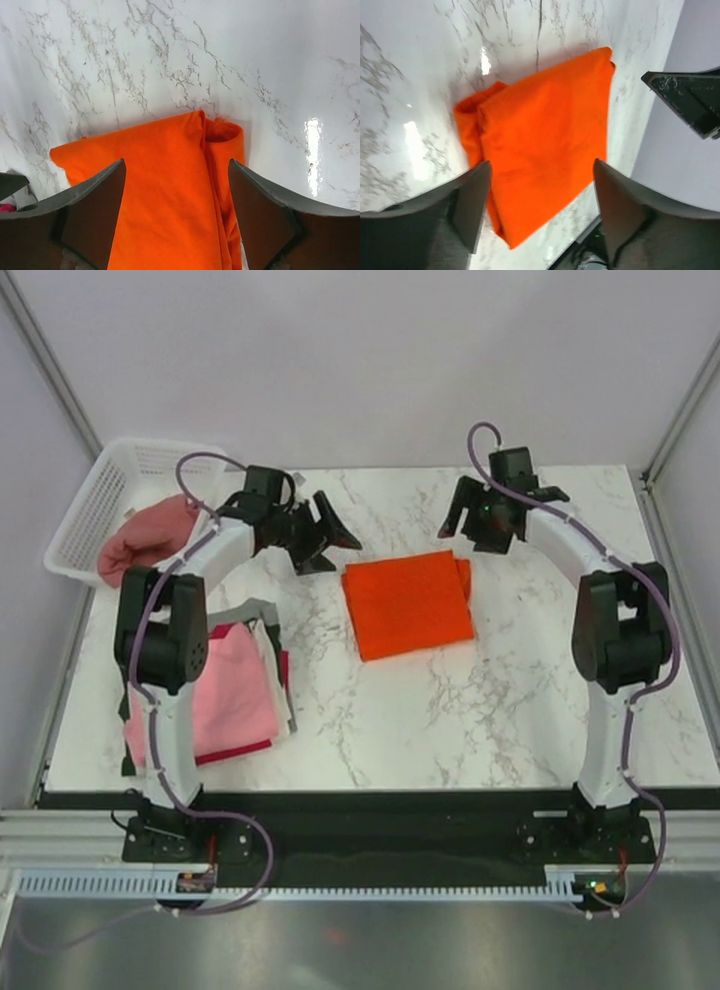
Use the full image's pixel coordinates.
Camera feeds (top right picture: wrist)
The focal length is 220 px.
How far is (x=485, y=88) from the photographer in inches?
7.82

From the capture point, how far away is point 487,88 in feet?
0.658

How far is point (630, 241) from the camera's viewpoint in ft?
0.255

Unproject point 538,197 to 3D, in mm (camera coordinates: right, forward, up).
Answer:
(-7, 279, -78)

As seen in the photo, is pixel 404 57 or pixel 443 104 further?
pixel 443 104

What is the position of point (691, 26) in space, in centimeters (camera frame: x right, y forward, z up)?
(40.3, 59.5, 29.8)

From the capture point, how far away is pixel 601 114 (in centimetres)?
31.8

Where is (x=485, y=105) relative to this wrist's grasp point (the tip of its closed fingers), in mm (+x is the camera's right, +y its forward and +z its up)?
(-44, 23, 42)

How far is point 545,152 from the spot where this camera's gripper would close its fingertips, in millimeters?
106

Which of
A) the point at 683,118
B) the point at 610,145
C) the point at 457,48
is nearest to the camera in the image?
the point at 457,48

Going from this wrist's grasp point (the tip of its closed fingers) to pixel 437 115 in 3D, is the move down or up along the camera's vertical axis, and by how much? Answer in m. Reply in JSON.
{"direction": "up", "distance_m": 0.035}

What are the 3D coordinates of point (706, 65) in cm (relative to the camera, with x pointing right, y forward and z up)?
(44.7, 59.8, 19.3)

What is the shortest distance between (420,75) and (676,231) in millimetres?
170

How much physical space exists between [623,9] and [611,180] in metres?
0.328

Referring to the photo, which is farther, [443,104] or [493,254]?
[493,254]

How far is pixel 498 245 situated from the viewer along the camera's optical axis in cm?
30.6

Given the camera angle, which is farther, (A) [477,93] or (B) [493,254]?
(B) [493,254]

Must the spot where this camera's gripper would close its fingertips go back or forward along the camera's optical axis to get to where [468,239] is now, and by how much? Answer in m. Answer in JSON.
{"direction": "back", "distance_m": 0.053}

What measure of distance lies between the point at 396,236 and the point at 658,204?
0.076m

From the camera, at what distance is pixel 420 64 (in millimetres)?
152

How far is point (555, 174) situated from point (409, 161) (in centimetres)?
17.0

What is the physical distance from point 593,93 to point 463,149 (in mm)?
172

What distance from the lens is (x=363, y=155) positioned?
0.146 m

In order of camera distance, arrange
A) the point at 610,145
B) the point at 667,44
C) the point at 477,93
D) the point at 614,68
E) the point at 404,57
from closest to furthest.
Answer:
the point at 404,57 < the point at 477,93 < the point at 614,68 < the point at 610,145 < the point at 667,44

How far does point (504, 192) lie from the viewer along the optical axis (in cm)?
23.3

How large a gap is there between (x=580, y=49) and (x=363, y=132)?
0.805ft

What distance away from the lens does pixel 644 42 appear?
440mm
